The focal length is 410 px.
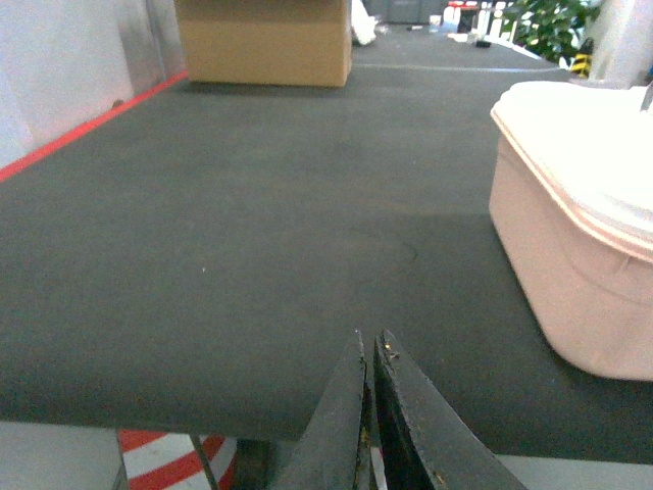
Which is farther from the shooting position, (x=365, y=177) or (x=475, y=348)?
(x=365, y=177)

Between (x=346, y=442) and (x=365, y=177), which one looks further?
(x=365, y=177)

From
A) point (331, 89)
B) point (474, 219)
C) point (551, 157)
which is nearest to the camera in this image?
point (551, 157)

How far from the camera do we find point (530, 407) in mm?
328

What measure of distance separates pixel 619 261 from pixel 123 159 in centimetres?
74.0

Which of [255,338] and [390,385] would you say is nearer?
[390,385]

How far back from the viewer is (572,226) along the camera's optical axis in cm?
28.7

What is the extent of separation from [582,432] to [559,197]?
187 mm

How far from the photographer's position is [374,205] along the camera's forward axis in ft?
1.90

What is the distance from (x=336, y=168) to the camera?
690mm

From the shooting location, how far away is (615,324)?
28.8 centimetres

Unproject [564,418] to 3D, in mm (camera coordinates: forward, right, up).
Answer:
(323, 182, -130)

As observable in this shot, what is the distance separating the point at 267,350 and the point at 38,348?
8.08 inches

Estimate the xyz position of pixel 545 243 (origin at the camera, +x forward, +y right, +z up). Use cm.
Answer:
(34.2, 17.6, 0.9)

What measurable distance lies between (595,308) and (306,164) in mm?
512

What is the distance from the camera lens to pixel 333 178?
0.66 m

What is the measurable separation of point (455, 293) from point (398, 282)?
59 millimetres

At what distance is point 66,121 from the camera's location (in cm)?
83.8

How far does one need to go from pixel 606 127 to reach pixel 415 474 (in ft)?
1.30

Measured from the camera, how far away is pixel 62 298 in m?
0.41

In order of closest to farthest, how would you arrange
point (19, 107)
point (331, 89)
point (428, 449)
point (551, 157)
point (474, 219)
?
point (428, 449) → point (551, 157) → point (474, 219) → point (19, 107) → point (331, 89)

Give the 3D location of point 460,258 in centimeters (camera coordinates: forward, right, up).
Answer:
(47.1, 14.4, -0.5)

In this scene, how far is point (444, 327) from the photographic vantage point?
1.256 ft
